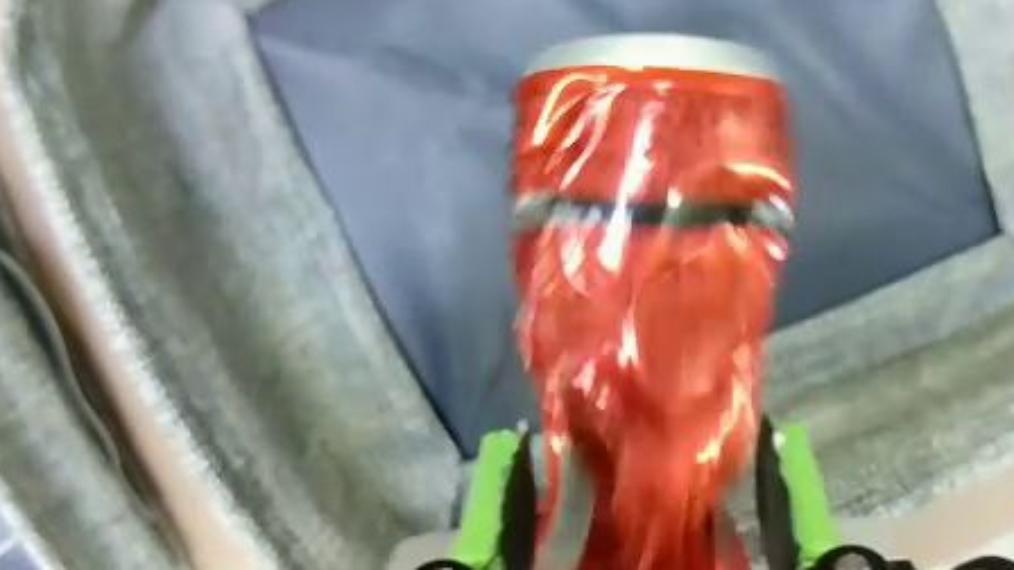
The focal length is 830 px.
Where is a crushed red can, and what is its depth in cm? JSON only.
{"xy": [655, 143], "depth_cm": 14.1}
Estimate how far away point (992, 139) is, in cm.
25.6
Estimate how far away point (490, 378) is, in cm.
26.7
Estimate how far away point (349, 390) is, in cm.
25.5
